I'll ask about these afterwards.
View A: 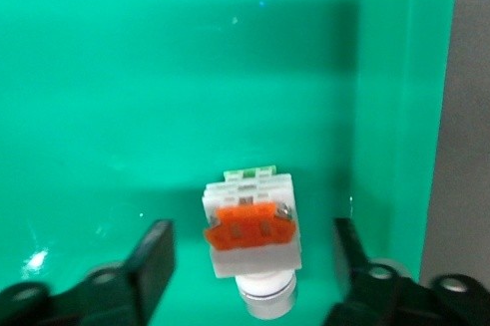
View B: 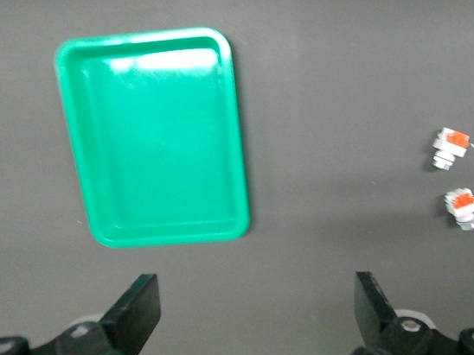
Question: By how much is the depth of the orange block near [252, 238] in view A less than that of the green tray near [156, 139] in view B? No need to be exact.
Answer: 39 cm.

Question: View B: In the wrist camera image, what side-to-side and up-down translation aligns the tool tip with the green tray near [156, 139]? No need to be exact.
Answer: Left: 19 cm, up: 8 cm.

